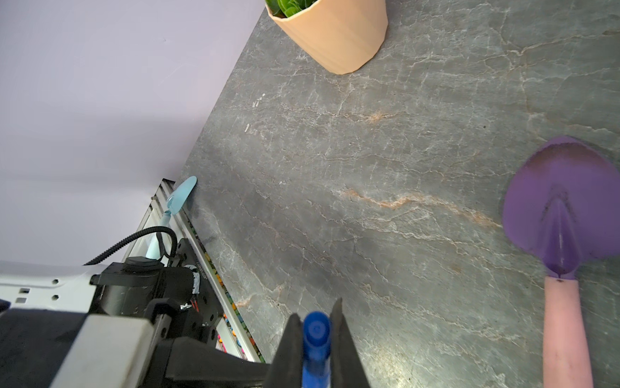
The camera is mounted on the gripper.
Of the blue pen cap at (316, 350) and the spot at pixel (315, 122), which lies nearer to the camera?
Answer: blue pen cap at (316, 350)
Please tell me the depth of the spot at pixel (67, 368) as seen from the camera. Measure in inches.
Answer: 3.2
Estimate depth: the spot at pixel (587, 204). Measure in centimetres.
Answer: 16.4
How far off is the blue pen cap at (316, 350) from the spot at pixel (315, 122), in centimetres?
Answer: 32.9
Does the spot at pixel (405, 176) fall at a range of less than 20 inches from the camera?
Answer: Yes
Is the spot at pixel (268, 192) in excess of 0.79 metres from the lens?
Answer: No
